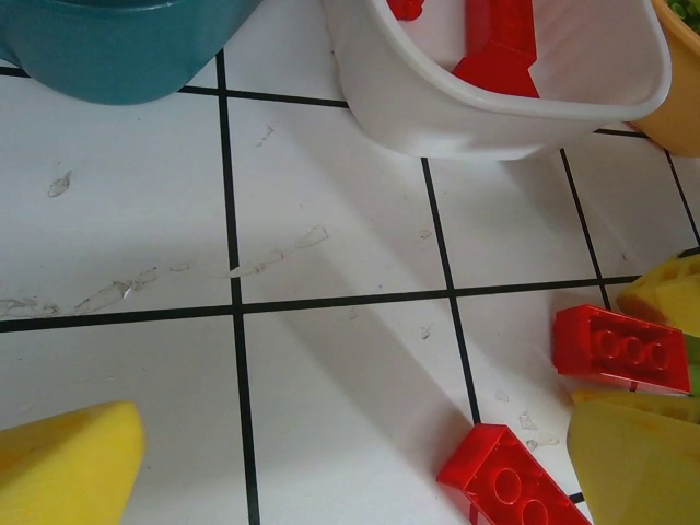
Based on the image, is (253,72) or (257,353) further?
(253,72)

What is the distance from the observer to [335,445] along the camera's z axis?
0.551 ft

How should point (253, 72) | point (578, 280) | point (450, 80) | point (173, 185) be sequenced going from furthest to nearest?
point (578, 280) → point (253, 72) → point (173, 185) → point (450, 80)

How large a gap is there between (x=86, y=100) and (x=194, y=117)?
0.04 m

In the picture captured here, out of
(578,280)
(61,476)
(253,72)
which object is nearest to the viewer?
(61,476)

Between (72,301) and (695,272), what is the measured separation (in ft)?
0.89

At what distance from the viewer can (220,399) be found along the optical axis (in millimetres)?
159

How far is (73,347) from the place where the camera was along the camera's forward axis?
14.8 centimetres

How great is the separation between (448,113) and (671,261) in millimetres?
144

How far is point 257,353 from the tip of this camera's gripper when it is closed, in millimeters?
83

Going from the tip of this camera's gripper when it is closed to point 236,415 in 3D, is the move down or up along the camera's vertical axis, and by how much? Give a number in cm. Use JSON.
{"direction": "down", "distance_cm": 2.1}

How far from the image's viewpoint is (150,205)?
171 millimetres

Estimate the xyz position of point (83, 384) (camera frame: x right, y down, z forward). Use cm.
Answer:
(-9.0, 4.1, 14.6)

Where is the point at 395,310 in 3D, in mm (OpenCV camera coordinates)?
(21, 20, 194)

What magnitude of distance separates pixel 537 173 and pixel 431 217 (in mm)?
82

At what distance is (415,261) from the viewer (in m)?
0.20

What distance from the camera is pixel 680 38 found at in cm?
22.6

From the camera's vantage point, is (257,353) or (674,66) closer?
(257,353)

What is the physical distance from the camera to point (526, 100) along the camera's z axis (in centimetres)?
16.5

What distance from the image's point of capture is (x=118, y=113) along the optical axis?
17.7 centimetres

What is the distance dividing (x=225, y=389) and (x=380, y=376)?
0.06 meters

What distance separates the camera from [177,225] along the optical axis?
172mm

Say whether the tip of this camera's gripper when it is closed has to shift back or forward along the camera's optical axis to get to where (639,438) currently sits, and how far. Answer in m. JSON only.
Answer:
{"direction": "back", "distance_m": 0.019}

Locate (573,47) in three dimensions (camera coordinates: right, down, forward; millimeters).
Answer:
(132, -127, 250)

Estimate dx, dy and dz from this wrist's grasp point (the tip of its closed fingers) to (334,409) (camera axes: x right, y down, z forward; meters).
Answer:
(-0.007, 0.023, 0.078)

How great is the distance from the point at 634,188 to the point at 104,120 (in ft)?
0.99
